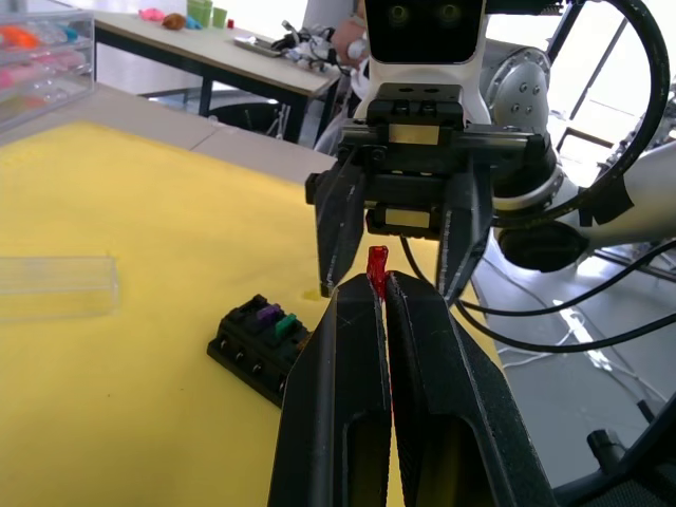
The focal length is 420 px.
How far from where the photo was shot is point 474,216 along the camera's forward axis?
0.142 metres

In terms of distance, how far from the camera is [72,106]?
613 mm

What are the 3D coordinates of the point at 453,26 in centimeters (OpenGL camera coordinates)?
(4.3, 8.2, -15.1)

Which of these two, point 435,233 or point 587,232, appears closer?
point 435,233

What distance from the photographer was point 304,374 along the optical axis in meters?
0.066

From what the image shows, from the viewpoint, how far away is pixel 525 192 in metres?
0.302

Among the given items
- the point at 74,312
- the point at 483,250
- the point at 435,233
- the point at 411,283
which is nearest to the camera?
the point at 411,283

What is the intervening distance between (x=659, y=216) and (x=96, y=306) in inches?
16.00

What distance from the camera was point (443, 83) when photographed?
174 millimetres

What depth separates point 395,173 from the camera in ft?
0.566

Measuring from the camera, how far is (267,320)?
0.269 metres

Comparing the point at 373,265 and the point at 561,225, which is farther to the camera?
the point at 561,225

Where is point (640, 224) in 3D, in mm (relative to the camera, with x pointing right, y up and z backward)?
(231, 19, -308)

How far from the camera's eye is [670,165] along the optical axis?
29.4cm

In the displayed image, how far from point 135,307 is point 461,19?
0.265 meters

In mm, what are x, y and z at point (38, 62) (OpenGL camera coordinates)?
(-379, 239, -524)

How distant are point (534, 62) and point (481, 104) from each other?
0.096 m

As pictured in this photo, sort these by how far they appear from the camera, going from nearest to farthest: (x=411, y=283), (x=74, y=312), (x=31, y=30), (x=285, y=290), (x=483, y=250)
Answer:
(x=411, y=283) → (x=483, y=250) → (x=74, y=312) → (x=285, y=290) → (x=31, y=30)

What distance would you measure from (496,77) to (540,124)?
47 mm

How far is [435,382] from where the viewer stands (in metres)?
0.061

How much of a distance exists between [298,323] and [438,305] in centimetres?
20.5

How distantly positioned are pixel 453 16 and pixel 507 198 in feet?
0.611

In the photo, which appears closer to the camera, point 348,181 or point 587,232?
point 348,181
